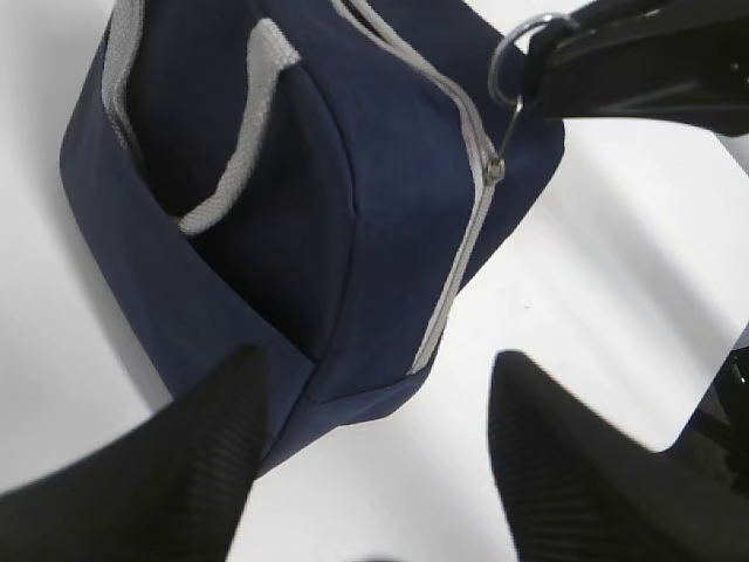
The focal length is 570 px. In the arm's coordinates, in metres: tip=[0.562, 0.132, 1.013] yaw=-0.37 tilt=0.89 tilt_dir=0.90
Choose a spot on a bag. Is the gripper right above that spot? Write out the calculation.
Bag: at (289, 186)
Going straight down, the gripper lands at: (227, 501)
Error right in the image: about -0.016 m (as if seen from straight overhead; perspective puts the point's pixel right of the landing spot)
Error up in the image: about 0.085 m
Image right, in the arm's axes = (cos(yaw), sin(yaw)) = (cos(-0.37), sin(-0.37)) = (0.932, -0.362)
Image up, in the arm's axes = (-sin(yaw), cos(yaw)) = (0.362, 0.932)
Move = error right * image right + error up * image up = -0.016 * (0.932, -0.362) + 0.085 * (0.362, 0.932) = (0.016, 0.085) m
Target = tip + move = (0.562, 0.132) + (0.016, 0.085) = (0.578, 0.217) m
Length of the move = sqrt(0.016^2 + 0.085^2) = 0.086 m
Lined up (within 0.02 m)? 0.086 >= 0.02, so no
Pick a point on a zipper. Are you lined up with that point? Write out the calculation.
Zipper: at (487, 166)
Going straight down, the gripper lands at: (227, 501)
Error right in the image: about 0.048 m
Error up in the image: about 0.093 m
Image right, in the arm's axes = (cos(yaw), sin(yaw)) = (cos(-0.37), sin(-0.37)) = (0.932, -0.362)
Image up, in the arm's axes = (-sin(yaw), cos(yaw)) = (0.362, 0.932)
Move = error right * image right + error up * image up = 0.048 * (0.932, -0.362) + 0.093 * (0.362, 0.932) = (0.078, 0.069) m
Target = tip + move = (0.562, 0.132) + (0.078, 0.069) = (0.640, 0.201) m
Length of the move = sqrt(0.078^2 + 0.069^2) = 0.104 m
Lined up (within 0.02 m)? 0.104 >= 0.02, so no
